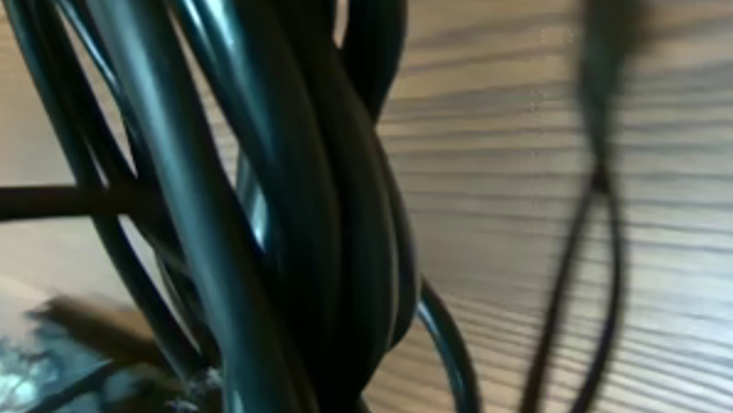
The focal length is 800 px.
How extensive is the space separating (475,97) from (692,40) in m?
0.072

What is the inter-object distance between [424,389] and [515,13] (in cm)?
16.4

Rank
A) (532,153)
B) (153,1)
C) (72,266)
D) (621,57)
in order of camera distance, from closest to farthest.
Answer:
1. (153,1)
2. (621,57)
3. (532,153)
4. (72,266)

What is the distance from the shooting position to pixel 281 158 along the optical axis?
70 mm

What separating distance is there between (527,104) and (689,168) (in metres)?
0.052

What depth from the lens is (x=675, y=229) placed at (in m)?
0.248

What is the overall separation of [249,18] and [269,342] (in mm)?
29

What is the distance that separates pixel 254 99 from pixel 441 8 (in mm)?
208

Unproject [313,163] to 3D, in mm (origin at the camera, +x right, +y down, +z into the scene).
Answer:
(-5, -4, 72)

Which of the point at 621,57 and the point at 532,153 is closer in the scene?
the point at 621,57

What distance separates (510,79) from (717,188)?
68 millimetres

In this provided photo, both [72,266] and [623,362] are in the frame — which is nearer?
[623,362]

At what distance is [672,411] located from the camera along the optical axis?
0.894 ft

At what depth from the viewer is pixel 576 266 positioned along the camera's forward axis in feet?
0.897

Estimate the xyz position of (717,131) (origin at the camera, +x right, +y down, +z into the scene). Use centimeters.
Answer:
(9.7, -2.2, 22.8)

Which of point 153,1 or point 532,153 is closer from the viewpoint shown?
point 153,1

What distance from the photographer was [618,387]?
0.282 meters

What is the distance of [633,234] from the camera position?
0.256 m

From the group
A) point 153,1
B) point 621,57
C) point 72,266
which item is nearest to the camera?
point 153,1

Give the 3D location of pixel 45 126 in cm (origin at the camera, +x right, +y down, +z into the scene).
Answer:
(-18.9, -4.7, 45.4)

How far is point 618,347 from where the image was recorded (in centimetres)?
27.6

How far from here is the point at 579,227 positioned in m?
0.267

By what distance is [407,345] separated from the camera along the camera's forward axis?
13.22 inches
